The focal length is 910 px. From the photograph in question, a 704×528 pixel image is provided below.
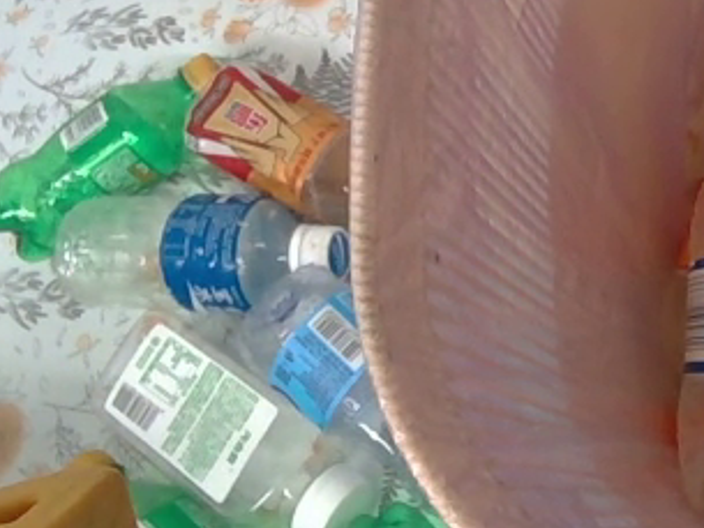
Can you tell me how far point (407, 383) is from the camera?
156 millimetres

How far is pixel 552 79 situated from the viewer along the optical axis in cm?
25.1

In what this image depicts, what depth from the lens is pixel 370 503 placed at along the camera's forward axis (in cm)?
44.1

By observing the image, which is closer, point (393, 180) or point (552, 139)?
point (393, 180)

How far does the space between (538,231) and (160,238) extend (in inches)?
11.70

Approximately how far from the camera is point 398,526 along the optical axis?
1.362 feet

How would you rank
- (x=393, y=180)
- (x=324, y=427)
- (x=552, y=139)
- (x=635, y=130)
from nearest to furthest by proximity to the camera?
(x=393, y=180), (x=552, y=139), (x=635, y=130), (x=324, y=427)

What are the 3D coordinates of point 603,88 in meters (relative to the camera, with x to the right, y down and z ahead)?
(0.083, -0.058, 0.289)

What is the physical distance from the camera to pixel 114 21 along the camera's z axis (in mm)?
655

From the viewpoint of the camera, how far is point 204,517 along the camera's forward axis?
0.462 metres

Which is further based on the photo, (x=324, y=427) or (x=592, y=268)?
(x=324, y=427)

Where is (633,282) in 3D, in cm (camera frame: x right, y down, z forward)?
(10.8, 0.7, 34.1)

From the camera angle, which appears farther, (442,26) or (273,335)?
(273,335)

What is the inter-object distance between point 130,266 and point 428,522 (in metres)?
0.209

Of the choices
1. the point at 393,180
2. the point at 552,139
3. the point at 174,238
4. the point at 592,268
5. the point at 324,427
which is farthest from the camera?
the point at 174,238

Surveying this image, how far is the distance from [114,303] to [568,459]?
0.376m

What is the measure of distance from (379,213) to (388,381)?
1.24 inches

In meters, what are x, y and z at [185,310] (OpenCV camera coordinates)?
(-0.087, 0.024, 0.509)

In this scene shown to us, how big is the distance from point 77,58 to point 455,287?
1.771 ft

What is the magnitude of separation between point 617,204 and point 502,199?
12.6cm

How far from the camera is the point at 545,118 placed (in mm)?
246

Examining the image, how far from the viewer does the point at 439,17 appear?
196 millimetres

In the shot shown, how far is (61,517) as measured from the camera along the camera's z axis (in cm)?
8.6
